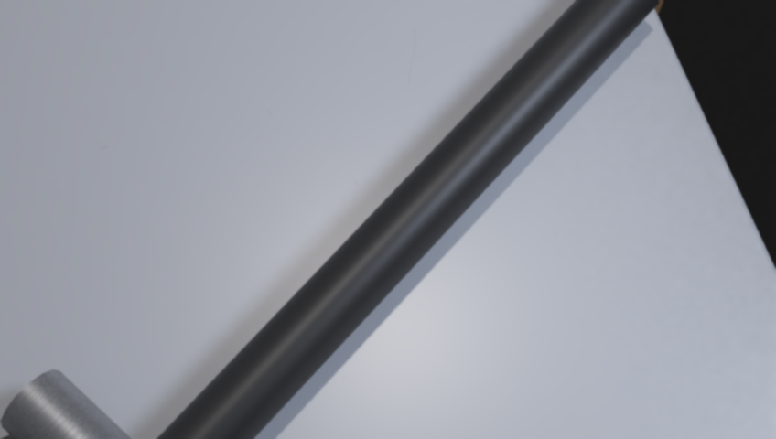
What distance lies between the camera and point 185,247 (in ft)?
1.609

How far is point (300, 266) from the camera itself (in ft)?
1.602

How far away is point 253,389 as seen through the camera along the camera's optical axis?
0.444 m

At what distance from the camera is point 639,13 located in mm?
502

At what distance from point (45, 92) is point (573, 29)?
0.206 m

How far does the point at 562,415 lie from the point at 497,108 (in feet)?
0.374

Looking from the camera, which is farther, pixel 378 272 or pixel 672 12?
pixel 672 12

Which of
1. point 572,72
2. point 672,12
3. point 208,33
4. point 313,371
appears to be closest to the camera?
point 313,371

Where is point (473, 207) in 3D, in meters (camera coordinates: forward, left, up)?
(0.497, -0.032, 0.005)

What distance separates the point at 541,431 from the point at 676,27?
0.437m

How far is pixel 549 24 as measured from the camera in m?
0.524

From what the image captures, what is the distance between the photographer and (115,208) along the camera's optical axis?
19.51 inches

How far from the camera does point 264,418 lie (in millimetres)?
448

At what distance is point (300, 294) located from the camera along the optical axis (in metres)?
0.460

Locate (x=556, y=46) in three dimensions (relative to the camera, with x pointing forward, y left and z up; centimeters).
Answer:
(49.0, -6.3, 6.5)

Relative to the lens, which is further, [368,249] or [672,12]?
[672,12]

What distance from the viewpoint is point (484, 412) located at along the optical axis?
0.470 m

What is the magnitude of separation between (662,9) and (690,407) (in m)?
0.435

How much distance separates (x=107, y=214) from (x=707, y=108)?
0.457 meters

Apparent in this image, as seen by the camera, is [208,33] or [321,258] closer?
[321,258]

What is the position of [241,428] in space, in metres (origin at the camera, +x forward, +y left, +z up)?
(0.443, 0.050, -0.071)

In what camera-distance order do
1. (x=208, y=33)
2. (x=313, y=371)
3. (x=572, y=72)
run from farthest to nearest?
(x=208, y=33) > (x=572, y=72) > (x=313, y=371)

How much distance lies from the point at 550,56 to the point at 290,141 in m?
0.104
